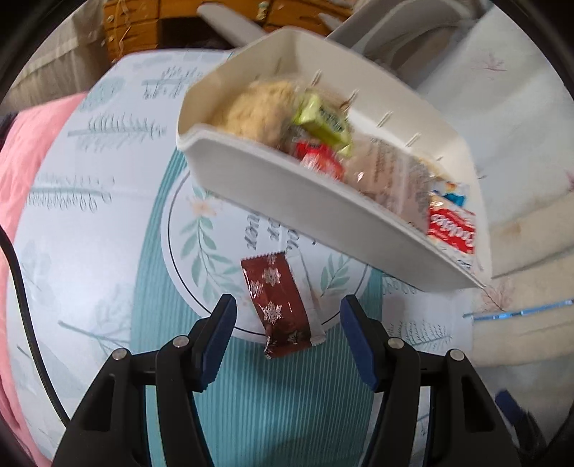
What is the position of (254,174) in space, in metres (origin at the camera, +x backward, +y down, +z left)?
(-0.134, -0.044, 0.020)

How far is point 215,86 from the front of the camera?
0.131 m

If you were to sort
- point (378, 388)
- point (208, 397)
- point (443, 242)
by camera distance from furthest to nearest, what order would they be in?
1. point (443, 242)
2. point (208, 397)
3. point (378, 388)

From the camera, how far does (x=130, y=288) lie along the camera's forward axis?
0.457 ft

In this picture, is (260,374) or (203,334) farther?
(260,374)

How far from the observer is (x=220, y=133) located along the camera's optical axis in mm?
107

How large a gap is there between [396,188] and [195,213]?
0.574 feet

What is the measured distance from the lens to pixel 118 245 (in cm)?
14.4

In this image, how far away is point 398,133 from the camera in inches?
11.21

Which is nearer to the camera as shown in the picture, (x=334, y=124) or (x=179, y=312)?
(x=179, y=312)

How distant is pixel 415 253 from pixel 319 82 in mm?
269

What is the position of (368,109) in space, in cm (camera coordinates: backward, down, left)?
(-27.0, -20.1, -12.4)

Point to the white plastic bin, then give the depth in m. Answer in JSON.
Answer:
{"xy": [323, 212], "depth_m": 0.149}

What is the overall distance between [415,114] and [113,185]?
0.390m

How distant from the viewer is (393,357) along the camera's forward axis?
0.066 metres

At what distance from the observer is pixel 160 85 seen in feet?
0.659

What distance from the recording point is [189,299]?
0.499ft

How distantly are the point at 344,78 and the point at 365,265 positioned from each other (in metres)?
0.255
